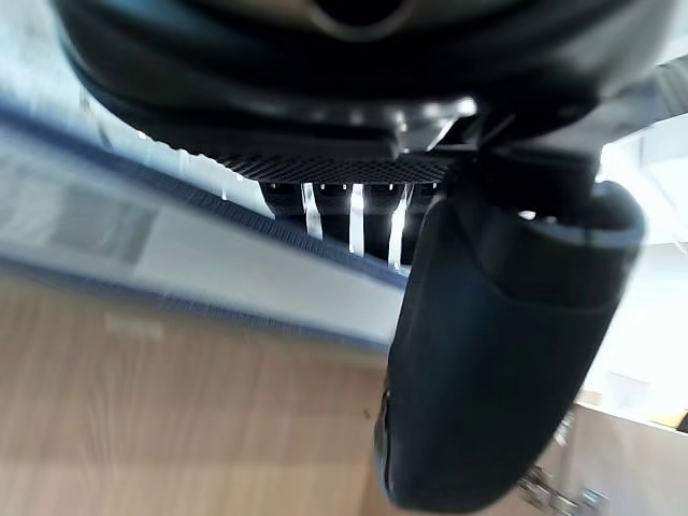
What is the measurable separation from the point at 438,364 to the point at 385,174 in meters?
0.04

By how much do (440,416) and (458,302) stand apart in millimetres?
22

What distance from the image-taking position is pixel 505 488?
61mm

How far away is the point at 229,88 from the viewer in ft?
0.14

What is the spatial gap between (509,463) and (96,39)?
0.296 ft

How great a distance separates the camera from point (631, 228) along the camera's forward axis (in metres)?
0.04

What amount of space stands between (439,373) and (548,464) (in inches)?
18.04

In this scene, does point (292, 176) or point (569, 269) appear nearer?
point (569, 269)

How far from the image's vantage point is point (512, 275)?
4.5 centimetres

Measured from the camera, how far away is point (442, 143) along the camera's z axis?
0.172 ft

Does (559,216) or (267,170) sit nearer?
(559,216)

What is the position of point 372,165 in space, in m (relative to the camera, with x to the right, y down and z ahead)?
(0.003, -0.021, 0.061)

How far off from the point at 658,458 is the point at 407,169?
0.45m

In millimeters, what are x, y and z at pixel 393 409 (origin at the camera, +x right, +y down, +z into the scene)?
(8, 29, 68)

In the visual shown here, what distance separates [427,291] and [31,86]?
251mm

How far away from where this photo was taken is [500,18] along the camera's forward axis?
0.119ft

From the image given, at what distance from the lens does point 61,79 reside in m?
0.18

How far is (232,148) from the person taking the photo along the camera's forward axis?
5.7cm

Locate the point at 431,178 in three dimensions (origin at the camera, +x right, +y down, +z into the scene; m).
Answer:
(0.016, -0.020, 0.070)

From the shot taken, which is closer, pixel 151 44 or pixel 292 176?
pixel 151 44

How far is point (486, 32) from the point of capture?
0.04 meters
